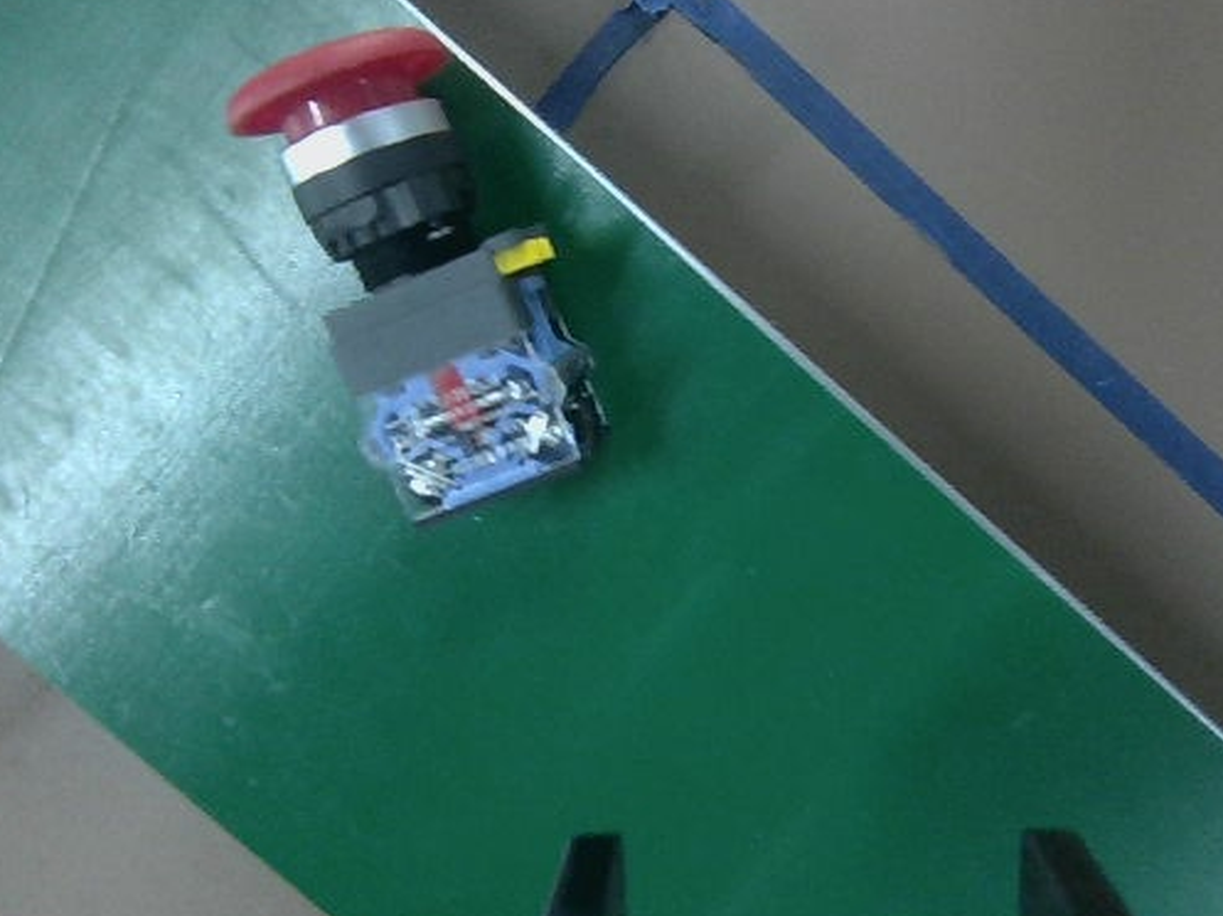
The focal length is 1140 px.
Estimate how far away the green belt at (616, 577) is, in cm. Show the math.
Real span ≈ 14.6 cm
Edges: (322, 905), (805, 367)
Span in pixels = √((805 − 322)² + (905 − 367)²) = 723 px
Depth = focal length × real span ÷ span in pixels = 1140 × 14.6 ÷ 723 = 23.0 cm
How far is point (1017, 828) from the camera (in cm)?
22.5
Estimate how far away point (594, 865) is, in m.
0.145
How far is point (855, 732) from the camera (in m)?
0.225
